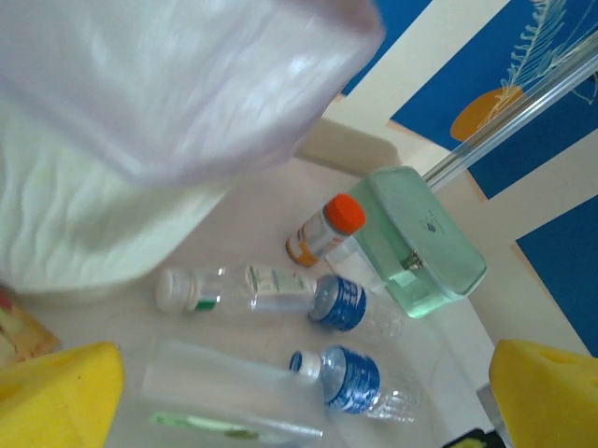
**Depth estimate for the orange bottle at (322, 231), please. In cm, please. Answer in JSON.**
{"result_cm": 46.8}

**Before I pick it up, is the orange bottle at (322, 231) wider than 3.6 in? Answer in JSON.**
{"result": false}

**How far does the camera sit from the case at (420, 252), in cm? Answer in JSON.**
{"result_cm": 56.5}

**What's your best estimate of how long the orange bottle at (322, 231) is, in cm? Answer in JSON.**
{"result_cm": 11.9}

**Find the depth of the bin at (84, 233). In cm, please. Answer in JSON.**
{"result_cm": 21.5}

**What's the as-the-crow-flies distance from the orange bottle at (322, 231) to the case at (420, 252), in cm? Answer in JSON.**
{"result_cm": 18.7}

